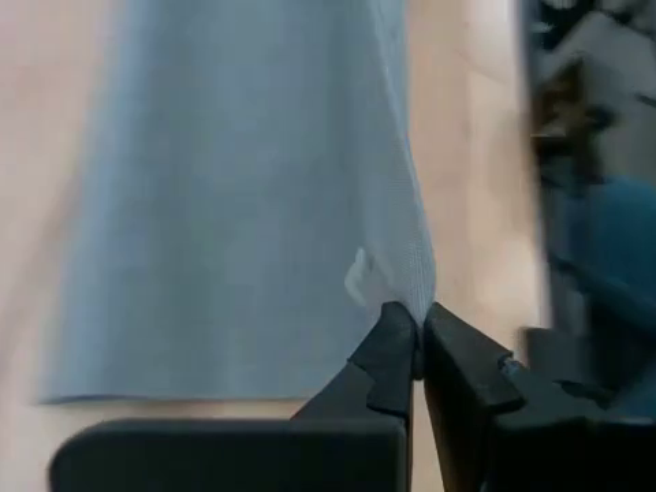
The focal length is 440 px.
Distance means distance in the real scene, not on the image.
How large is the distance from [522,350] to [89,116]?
0.23 m

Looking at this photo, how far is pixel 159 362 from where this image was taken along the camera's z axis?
172 mm

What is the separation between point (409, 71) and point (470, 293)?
0.15 meters

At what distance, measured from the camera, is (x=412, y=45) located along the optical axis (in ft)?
0.96

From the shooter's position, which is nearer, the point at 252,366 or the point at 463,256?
the point at 252,366

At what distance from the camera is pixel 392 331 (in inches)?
3.32

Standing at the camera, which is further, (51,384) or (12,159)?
(12,159)

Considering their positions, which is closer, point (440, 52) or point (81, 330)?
point (81, 330)

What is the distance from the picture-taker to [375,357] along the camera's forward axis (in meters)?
0.07

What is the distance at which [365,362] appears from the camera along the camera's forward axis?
0.235ft

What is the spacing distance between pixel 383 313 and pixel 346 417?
0.135 feet

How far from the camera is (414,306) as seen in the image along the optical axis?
0.10 m

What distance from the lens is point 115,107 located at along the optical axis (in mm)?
212

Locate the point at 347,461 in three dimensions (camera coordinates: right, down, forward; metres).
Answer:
(0.002, 0.018, 0.036)

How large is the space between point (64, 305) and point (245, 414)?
7.7cm

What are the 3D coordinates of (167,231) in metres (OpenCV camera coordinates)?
(-0.068, -0.006, 0.196)

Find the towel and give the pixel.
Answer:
(242,205)

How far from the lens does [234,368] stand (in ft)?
0.59
